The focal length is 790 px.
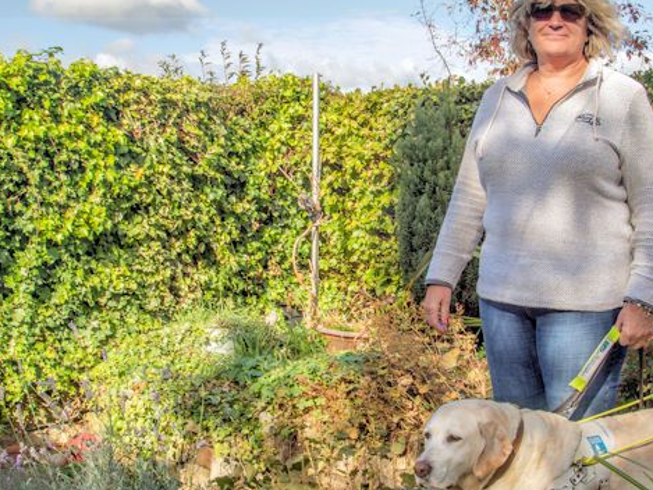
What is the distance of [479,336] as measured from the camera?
227 inches

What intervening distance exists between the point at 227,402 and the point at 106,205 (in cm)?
190

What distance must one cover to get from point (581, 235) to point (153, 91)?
4083 millimetres

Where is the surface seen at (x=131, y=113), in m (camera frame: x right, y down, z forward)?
(-1.37, -0.92, 5.53)

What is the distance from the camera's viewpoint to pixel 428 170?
5.80 m

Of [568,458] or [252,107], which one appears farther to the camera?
[252,107]

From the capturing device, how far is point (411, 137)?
19.9 feet

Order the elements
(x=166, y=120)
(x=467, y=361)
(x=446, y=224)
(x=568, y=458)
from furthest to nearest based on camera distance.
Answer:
(x=166, y=120), (x=467, y=361), (x=446, y=224), (x=568, y=458)

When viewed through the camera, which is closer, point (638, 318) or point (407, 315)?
point (638, 318)

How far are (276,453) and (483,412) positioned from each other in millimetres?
1926

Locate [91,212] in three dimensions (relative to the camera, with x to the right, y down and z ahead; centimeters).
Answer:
(-155, -22, 518)

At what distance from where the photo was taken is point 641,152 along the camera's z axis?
2.24m

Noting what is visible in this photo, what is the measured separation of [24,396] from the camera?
4.98m

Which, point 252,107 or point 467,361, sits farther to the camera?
point 252,107

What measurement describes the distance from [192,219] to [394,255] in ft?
5.49

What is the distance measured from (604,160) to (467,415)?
2.70ft

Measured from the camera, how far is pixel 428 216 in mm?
5806

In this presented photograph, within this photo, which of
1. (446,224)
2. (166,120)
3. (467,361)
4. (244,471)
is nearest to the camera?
(446,224)

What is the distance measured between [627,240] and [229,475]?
7.34ft

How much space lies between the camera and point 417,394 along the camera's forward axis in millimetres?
3855

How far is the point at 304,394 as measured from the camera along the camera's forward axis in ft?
12.6

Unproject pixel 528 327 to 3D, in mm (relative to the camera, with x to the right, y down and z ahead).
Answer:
(609, 250, 2406)

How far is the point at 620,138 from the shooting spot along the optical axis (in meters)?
2.24
